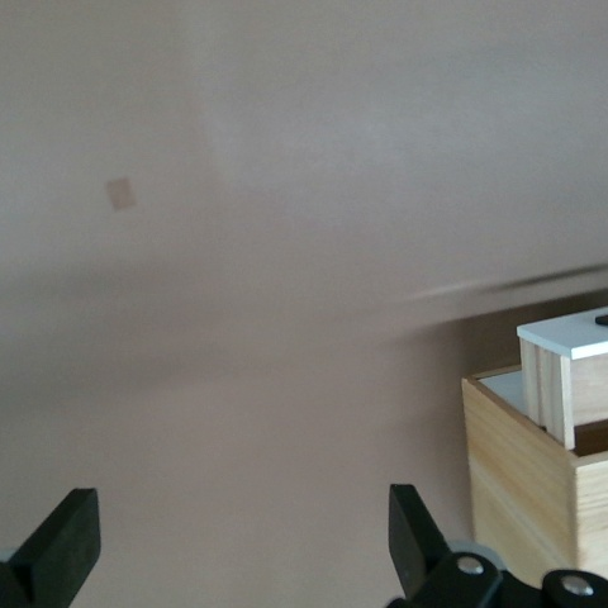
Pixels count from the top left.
How far past the fingertips, in the pointing direction, is the protruding drawer located at (603, 367) (inches)? 11.0 inches
Is the protruding drawer located at (603, 367) left or right of the gripper, and by how much (inches)? right: 12.1 inches
